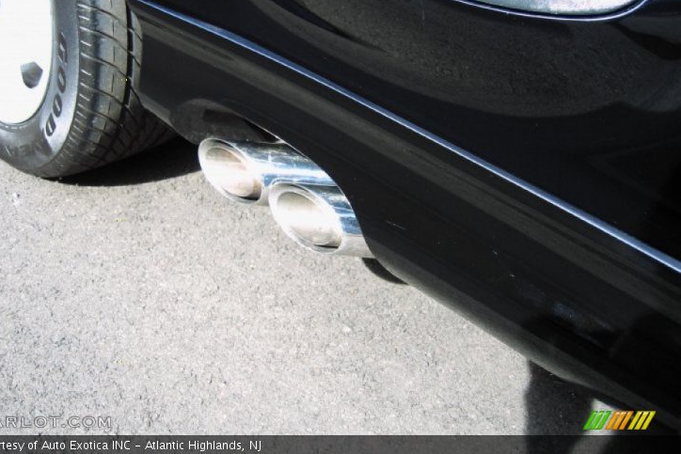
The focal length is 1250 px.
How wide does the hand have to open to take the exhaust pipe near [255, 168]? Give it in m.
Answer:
0.082m.
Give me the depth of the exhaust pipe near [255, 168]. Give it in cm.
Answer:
170.1cm.
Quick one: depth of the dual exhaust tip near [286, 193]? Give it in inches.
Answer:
66.1in.
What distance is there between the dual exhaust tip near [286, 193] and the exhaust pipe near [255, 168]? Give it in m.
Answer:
0.058m.
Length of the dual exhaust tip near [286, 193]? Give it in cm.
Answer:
27.0cm.
